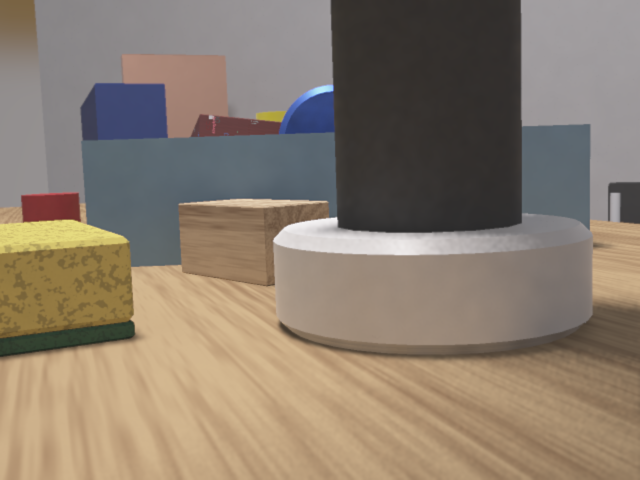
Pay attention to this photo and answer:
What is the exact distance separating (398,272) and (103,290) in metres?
0.102

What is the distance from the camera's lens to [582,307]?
0.240 m

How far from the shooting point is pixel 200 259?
39.5 centimetres

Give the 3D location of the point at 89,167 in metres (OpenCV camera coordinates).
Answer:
(-0.134, -0.042, 0.434)

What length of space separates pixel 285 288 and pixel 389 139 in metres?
0.061

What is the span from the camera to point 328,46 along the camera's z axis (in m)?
3.932

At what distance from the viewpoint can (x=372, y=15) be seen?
0.786ft

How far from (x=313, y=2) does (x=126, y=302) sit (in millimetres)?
3919

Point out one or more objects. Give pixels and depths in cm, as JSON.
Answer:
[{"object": "block", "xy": [239, 236], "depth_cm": 36.8}]

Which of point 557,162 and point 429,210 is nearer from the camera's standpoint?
point 429,210

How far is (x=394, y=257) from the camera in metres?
0.220

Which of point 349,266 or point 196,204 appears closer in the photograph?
point 349,266

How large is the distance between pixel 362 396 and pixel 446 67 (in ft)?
0.357

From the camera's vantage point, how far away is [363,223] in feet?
0.825

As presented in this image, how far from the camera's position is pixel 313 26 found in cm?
397.5

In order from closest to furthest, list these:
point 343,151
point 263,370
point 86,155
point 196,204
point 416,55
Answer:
1. point 263,370
2. point 416,55
3. point 343,151
4. point 196,204
5. point 86,155

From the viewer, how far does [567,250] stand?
23.1 centimetres

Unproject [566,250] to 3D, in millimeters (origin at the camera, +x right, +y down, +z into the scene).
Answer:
(76, 3, 230)
